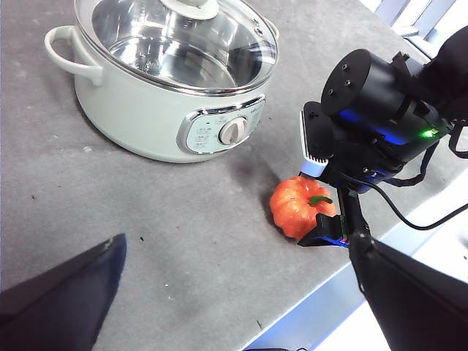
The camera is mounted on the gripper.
How far forward along the gripper's axis does the lid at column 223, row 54 sit relative to the gripper's fingertips? [inches] Return JSON.
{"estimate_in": 16.1}
Left or right: where is the pot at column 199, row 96 relative to the jaws? Return JSON.
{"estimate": "left"}
Horizontal and vertical move so the jaws point at the lid? [inches] Return JSON. Positive means right and down.
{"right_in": -0.9, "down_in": -2.7}
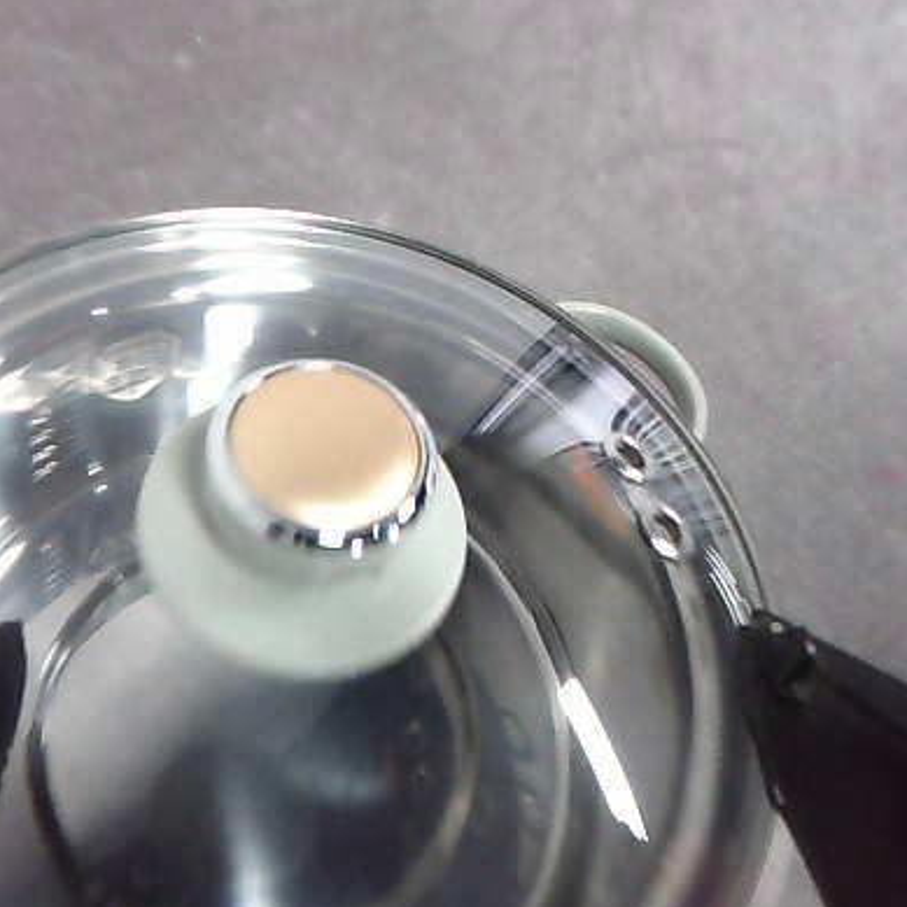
How far forward along the gripper's axis does the lid sit relative to the gripper's fingertips? [inches] Return JSON.
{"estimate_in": 5.3}
Left or right: where is the lid relative to the jaws? Return JSON.
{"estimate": "right"}
